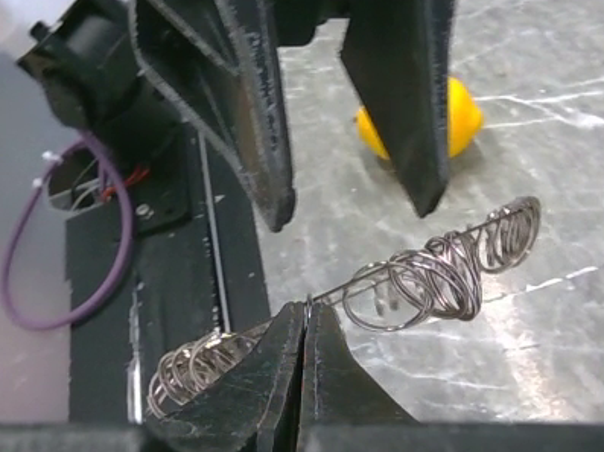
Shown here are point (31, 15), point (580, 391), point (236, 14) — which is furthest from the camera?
point (31, 15)

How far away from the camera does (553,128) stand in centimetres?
43.6

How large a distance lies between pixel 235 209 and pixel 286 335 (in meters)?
0.377

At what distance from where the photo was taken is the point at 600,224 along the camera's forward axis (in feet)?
1.257

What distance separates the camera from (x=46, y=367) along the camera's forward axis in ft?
1.484

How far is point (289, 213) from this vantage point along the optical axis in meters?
0.148

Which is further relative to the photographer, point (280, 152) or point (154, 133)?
point (154, 133)

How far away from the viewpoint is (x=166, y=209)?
495 millimetres

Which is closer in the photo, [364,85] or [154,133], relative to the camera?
[364,85]

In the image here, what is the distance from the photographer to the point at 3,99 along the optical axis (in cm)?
67.0

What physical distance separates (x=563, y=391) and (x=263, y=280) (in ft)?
0.709

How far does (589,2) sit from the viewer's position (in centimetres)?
49.4

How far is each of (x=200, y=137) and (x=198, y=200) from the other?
7.7cm

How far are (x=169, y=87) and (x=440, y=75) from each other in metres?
0.078

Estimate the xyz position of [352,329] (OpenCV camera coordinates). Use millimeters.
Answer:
(34, 69, 396)

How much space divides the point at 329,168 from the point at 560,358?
22.6cm

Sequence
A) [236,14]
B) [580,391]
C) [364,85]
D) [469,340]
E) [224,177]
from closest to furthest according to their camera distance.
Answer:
[236,14]
[364,85]
[580,391]
[469,340]
[224,177]

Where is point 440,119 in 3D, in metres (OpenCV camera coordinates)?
(0.036, -0.028, 0.156)

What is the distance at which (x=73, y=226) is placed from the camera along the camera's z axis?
0.524m

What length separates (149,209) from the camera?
50.0 centimetres

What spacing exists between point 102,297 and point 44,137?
0.758 ft

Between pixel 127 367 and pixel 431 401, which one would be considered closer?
pixel 431 401

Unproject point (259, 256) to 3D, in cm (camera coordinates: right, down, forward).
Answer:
(-3.2, 2.3, 45.7)
